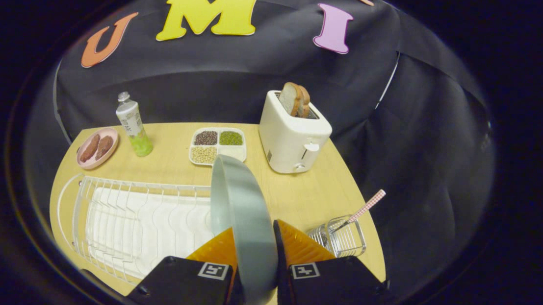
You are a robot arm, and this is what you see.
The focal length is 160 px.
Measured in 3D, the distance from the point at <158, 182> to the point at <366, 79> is 96.9 cm.
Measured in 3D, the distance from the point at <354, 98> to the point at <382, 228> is 84.2 cm.
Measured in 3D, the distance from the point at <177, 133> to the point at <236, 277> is 54.6 cm.
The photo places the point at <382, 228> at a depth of 62.3 cm.
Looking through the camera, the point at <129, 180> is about 28.4 cm away.
